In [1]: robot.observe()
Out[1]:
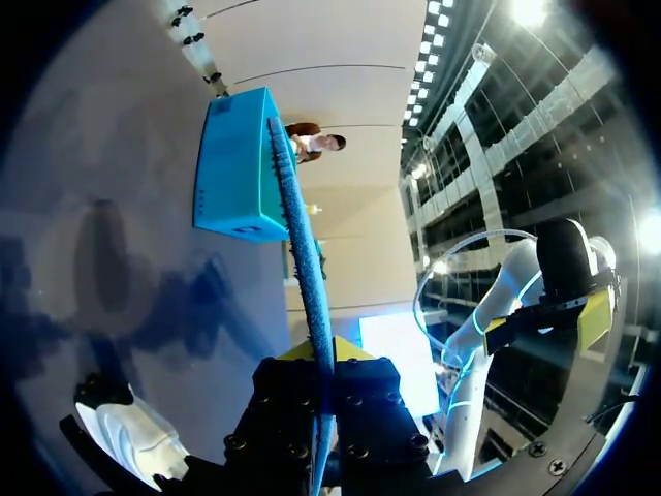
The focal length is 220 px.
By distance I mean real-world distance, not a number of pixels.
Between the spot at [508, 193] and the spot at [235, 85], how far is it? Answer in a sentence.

The estimated distance from the spot at [508, 193] to the spot at [235, 85] is 472 cm.

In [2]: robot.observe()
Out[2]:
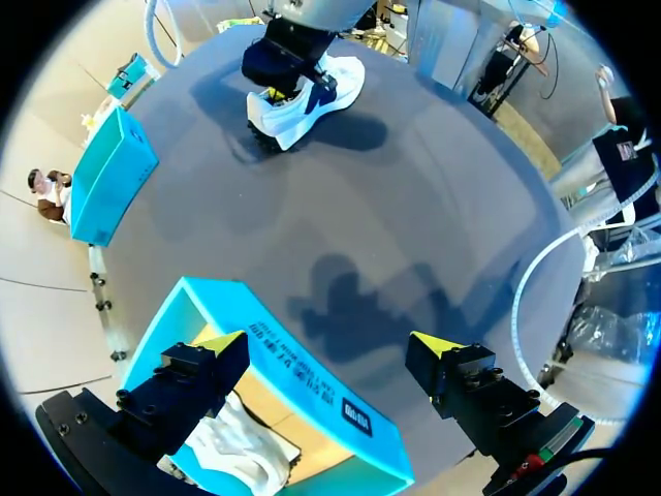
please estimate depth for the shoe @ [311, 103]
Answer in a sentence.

Seen from the camera, the shoe @ [311, 103] lies at a depth of 31 cm.

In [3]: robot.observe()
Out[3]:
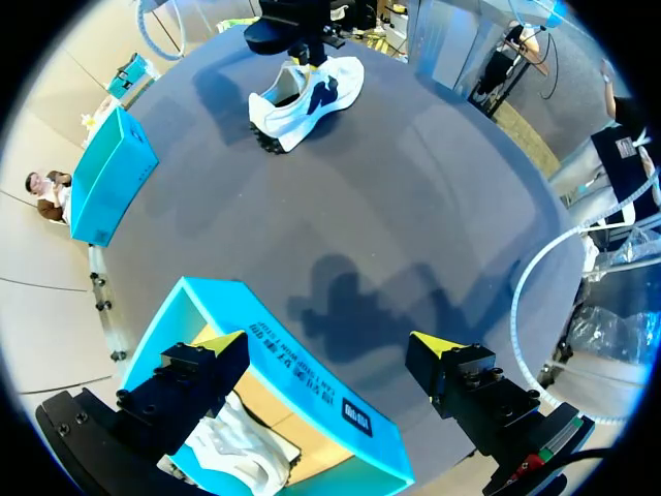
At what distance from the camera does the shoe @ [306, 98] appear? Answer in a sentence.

Looking through the camera, the shoe @ [306, 98] is about 29 cm away.

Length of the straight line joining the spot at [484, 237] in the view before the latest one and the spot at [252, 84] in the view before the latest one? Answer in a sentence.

The straight-line distance between the spot at [484, 237] in the view before the latest one and the spot at [252, 84] in the view before the latest one is 63 cm.

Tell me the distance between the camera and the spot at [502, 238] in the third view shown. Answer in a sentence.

Measured from the camera, the spot at [502, 238] in the third view shown is 31 cm away.

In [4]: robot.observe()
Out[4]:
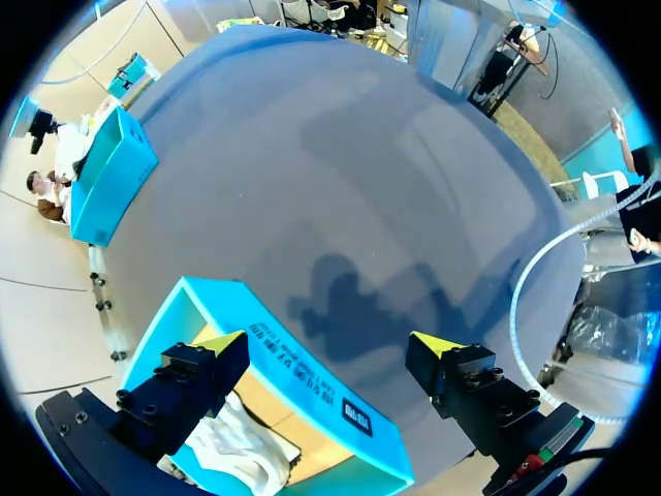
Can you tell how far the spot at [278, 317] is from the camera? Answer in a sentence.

As far as I can tell, the spot at [278, 317] is 32 cm from the camera.

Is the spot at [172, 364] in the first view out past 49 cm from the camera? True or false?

false

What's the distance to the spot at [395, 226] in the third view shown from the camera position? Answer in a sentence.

The spot at [395, 226] in the third view shown sits 33 cm from the camera.

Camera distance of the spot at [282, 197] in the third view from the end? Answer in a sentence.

The distance between the lens and the spot at [282, 197] in the third view from the end is 35 cm.

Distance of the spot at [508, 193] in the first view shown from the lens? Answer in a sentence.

The scene depth at the spot at [508, 193] in the first view shown is 310 cm.

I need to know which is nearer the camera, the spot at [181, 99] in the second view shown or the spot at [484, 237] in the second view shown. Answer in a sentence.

For the spot at [181, 99] in the second view shown versus the spot at [484, 237] in the second view shown, closer to the camera is the spot at [484, 237] in the second view shown.

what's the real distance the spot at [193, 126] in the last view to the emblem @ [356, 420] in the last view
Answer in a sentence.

A straight line from the spot at [193, 126] in the last view to the emblem @ [356, 420] in the last view would be 68 cm long.

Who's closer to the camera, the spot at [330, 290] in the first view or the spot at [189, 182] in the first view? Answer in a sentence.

Between the spot at [330, 290] in the first view and the spot at [189, 182] in the first view, the one more in the foreground is the spot at [189, 182] in the first view.

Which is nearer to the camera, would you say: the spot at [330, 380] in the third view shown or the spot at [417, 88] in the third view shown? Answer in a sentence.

Weighing the spot at [330, 380] in the third view shown against the spot at [417, 88] in the third view shown for camera distance, the nearer is the spot at [330, 380] in the third view shown.

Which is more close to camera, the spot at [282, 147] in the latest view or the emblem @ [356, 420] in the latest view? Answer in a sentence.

Looking at the spot at [282, 147] in the latest view and the emblem @ [356, 420] in the latest view, what sits nearer the lens is the emblem @ [356, 420] in the latest view.

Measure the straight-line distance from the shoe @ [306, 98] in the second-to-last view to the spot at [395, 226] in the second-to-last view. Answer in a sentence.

Measured point to point, the shoe @ [306, 98] in the second-to-last view and the spot at [395, 226] in the second-to-last view are 26 cm apart.

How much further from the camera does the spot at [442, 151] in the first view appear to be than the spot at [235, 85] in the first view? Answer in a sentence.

The spot at [442, 151] in the first view is farther from the camera than the spot at [235, 85] in the first view by 339 cm.

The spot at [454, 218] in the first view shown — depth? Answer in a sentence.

Looking through the camera, the spot at [454, 218] in the first view shown is about 506 cm away.

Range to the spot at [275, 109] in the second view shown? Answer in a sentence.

The camera is separated from the spot at [275, 109] in the second view shown by 28 cm.

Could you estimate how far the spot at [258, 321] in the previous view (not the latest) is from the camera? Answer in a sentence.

The camera is separated from the spot at [258, 321] in the previous view (not the latest) by 26 cm.

